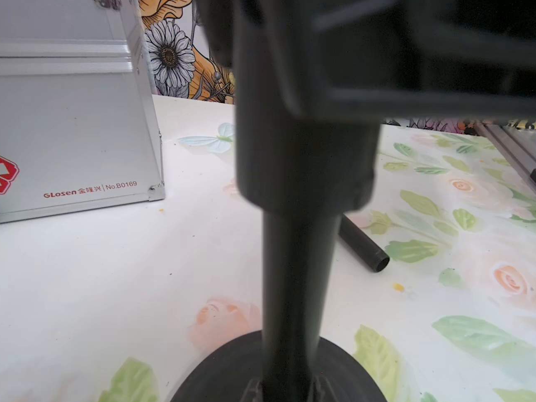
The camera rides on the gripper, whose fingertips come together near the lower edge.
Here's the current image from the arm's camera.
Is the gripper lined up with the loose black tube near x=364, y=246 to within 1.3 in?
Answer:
nope
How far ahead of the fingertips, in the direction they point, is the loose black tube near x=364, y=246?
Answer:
The loose black tube near x=364, y=246 lies ahead of the gripper tips, along the gripper axis, by 14.1 cm.
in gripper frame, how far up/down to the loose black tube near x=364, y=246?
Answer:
For the arm to point straight at the loose black tube near x=364, y=246, its up/down shift in the tool frame is 2.3 cm down.
